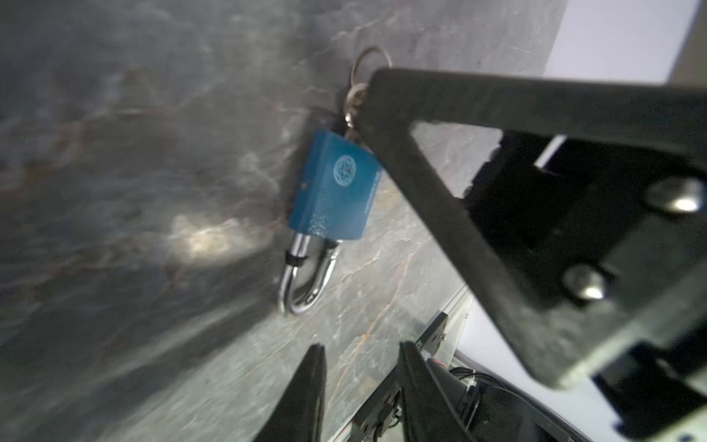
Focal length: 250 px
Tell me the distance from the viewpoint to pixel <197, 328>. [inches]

3.2 inches

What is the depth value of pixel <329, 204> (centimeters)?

9.2 centimeters

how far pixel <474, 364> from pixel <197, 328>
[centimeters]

70.1 centimeters

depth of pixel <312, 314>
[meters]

0.127 meters

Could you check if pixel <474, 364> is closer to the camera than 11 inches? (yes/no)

no

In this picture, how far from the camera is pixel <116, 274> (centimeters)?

6.1 centimeters

